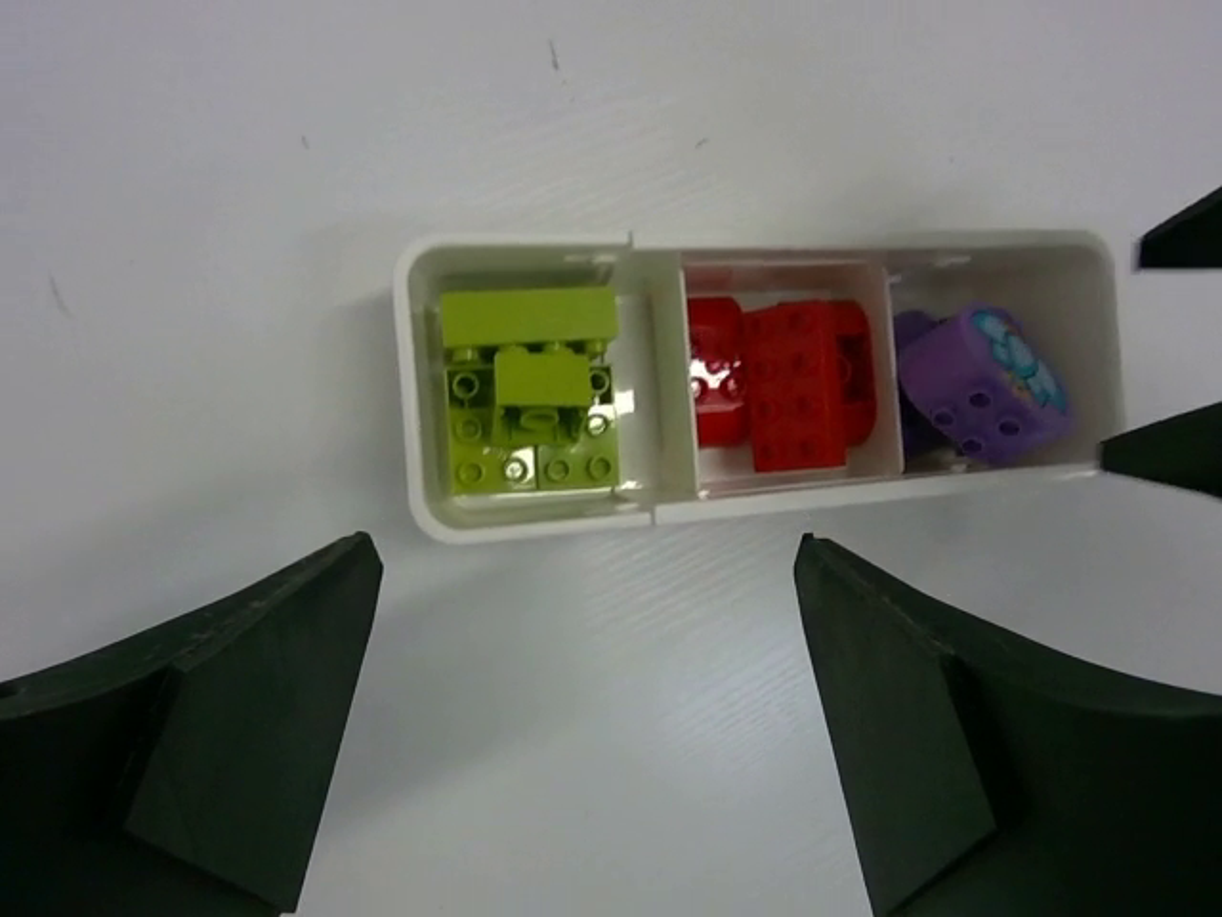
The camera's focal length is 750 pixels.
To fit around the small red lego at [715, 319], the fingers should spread 0.021 metres.
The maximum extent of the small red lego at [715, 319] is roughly 0.059 metres.
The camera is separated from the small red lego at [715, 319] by 0.296 metres.
